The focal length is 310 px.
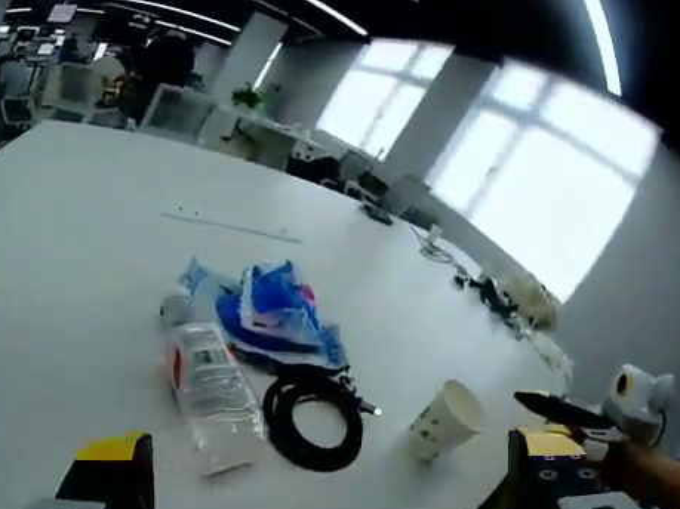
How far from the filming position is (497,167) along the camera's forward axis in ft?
8.159

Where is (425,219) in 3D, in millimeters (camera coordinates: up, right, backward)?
(336, 795, -2836)

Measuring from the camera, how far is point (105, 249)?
325mm

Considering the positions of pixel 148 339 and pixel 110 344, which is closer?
pixel 110 344

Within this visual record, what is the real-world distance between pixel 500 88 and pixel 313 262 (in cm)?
302.0

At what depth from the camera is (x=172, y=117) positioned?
1627 millimetres

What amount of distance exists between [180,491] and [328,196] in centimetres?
114.1

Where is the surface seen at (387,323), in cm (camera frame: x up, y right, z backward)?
(-12.1, 8.5, -54.5)

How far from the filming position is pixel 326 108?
174.41 inches

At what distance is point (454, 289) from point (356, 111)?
11.863ft

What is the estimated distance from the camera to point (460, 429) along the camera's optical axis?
26.0 cm

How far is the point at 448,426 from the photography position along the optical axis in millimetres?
267

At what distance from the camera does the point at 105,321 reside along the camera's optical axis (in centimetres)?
24.0

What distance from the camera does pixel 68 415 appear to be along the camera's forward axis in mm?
144

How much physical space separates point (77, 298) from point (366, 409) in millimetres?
334

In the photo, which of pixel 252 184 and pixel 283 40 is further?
pixel 283 40

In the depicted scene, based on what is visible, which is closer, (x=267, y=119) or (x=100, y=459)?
(x=100, y=459)

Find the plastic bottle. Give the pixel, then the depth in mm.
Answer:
[211,400], 201 mm
